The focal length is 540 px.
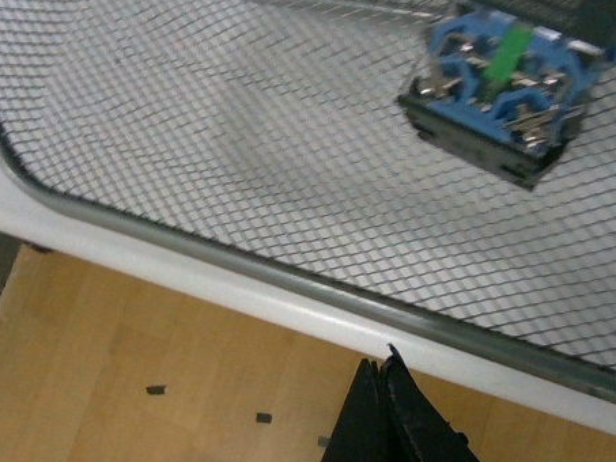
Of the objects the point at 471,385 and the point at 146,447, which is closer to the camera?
the point at 471,385

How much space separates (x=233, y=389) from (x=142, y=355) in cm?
22.1

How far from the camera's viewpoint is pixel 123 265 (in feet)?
0.827

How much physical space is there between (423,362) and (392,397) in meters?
0.132

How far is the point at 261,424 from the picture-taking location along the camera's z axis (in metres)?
1.046

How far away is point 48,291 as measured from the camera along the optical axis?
124.1cm

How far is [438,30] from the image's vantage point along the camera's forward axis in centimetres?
12.6

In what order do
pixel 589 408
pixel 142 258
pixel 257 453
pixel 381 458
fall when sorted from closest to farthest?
pixel 381 458 → pixel 589 408 → pixel 142 258 → pixel 257 453

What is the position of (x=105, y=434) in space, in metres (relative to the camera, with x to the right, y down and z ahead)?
(-0.425, 0.427, 1.120)

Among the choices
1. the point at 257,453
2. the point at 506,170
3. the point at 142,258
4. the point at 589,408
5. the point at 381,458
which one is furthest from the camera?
the point at 257,453

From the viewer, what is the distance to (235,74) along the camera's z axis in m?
0.256

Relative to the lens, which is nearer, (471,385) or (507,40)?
(507,40)

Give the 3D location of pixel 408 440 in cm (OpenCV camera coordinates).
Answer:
(1.4, 3.0, 7.6)

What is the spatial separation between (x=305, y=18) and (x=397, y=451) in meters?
0.223

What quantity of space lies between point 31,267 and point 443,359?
1.272 m

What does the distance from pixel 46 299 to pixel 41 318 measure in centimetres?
4.5

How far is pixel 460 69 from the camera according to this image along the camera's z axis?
12.3 cm

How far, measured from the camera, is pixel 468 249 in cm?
21.2

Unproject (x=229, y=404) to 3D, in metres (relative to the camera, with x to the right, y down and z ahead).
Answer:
(-0.158, 0.347, 1.073)

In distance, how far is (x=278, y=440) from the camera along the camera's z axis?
3.372 feet

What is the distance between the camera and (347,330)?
222mm

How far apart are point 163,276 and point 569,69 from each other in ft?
0.619

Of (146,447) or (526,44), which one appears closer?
(526,44)
